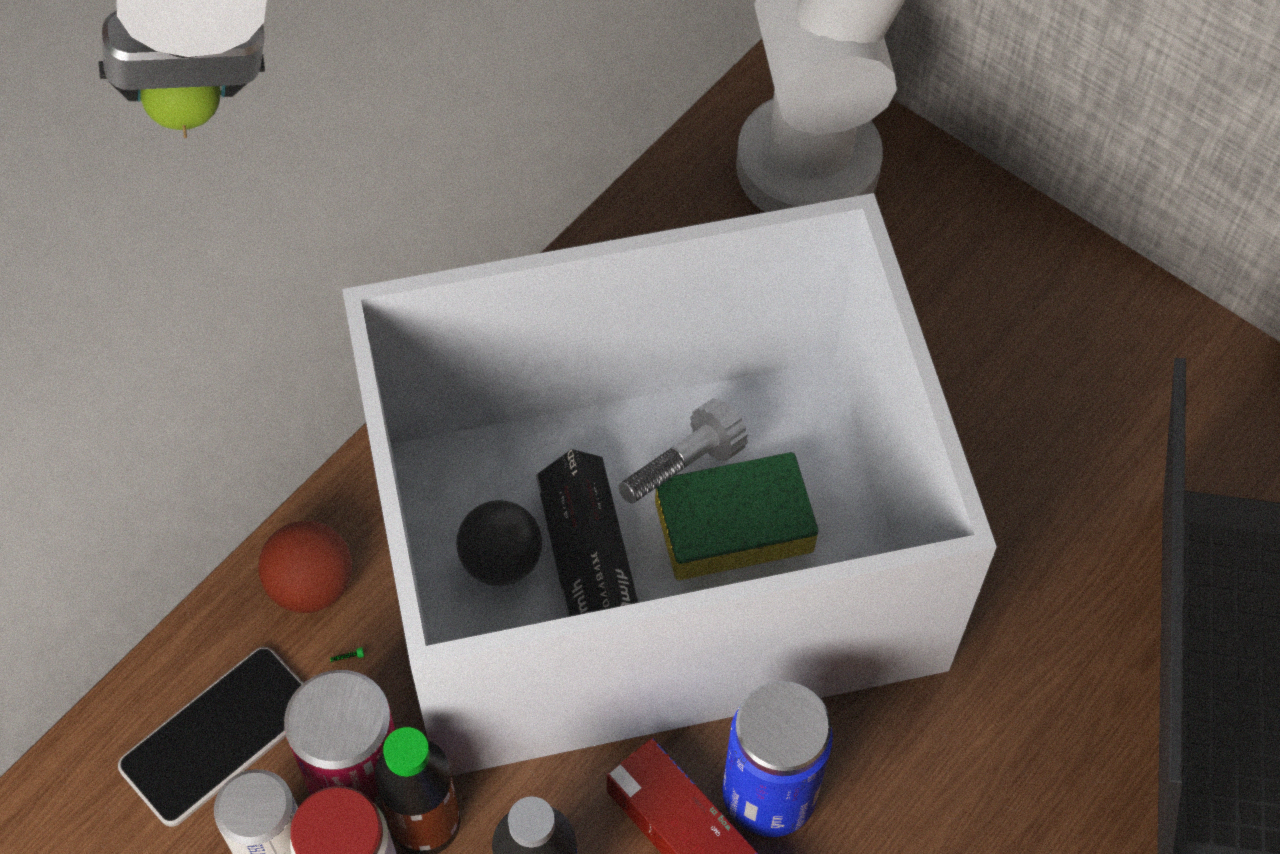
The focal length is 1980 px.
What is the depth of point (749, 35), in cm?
265.0
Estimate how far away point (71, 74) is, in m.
2.606
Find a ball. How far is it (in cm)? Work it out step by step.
Pixel: (499, 543)
Edges: (456, 543), (541, 543)
Size in the image = 541 − 456 = 85 px
Physical size ≈ 6.5 cm
Depth = focal length × physical size / size in the image = 1980 × 6.5 / 85 = 151.4 cm
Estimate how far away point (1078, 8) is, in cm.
155.9
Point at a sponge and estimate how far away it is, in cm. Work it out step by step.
Pixel: (736, 516)
Edges: (663, 530), (809, 500)
Size in the image = √((809 − 663)² + (530 − 500)²) = 149 px
Physical size ≈ 11.8 cm
Depth = focal length × physical size / size in the image = 1980 × 11.8 / 149 = 156.8 cm
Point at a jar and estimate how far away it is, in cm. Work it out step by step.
Pixel: (776, 758)
Edges: (727, 752), (825, 766)
Size in the image = √((825 − 727)² + (766 − 752)²) = 99 px
Physical size ≈ 6.8 cm
Depth = focal length × physical size / size in the image = 1980 × 6.8 / 99 = 136.0 cm
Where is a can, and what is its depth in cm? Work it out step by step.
Pixel: (338, 731)
Edges: (328, 787), (348, 670)
Size in the image = √((348 − 328)² + (787 − 670)²) = 119 px
Physical size ≈ 8.3 cm
Depth = focal length × physical size / size in the image = 1980 × 8.3 / 119 = 138.1 cm
